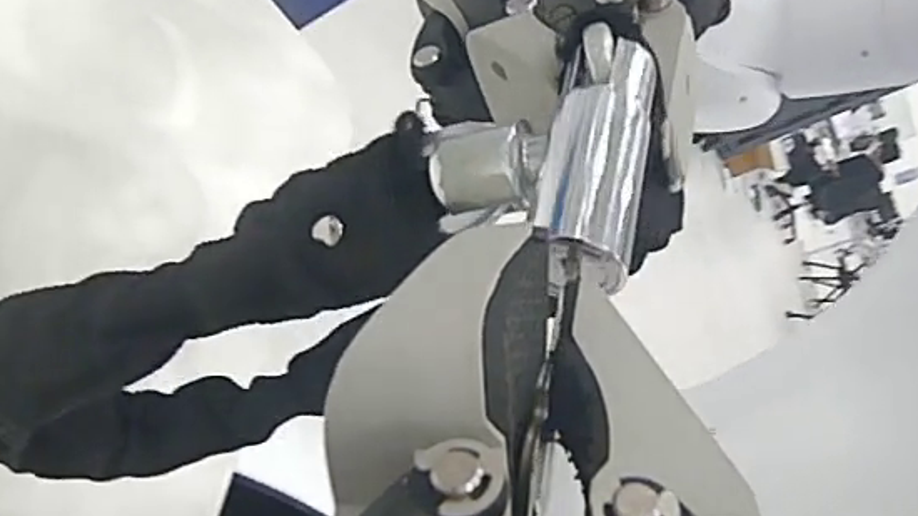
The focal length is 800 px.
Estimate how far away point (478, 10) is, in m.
0.201
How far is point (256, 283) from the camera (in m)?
0.158
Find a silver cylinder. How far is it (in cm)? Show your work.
Position in the image: (606, 114)
Endpoints: (546, 149), (645, 167)
Size in the image = sqrt((645 - 546)**2 + (167 - 149)**2) = 101 px
Physical size ~ 1.8 cm
Depth = focal length * physical size / size in the image = 800 * 1.8 / 101 = 14.3 cm
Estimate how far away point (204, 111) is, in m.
0.481
